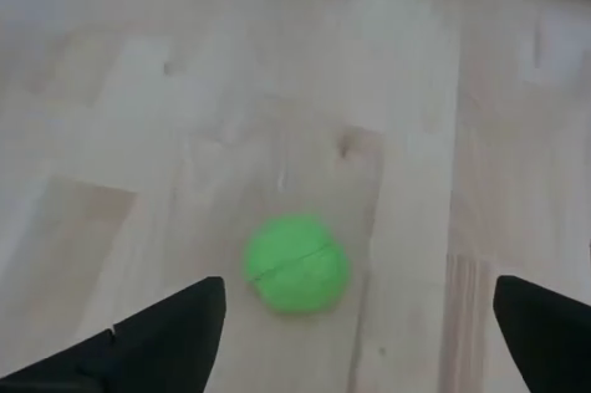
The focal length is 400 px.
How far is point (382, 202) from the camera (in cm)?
25.1
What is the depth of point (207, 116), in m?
0.261
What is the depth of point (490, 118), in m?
0.288
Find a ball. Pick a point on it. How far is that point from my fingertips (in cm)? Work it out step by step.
Where the fingertips would meet: at (364, 298), depth: about 11.0 cm
Ball: at (296, 269), depth: about 18.6 cm
Forward = object depth - fingertip depth = 18.6 - 11.0 = 7.6 cm
Right of the fingertips: about -2.4 cm
Down from the fingertips: about 0.0 cm
Distance = sqrt(forward^2 + right^2 + down^2) = sqrt(7.6^2 + (-2.4)^2 + 0.0^2) = 8.0 cm
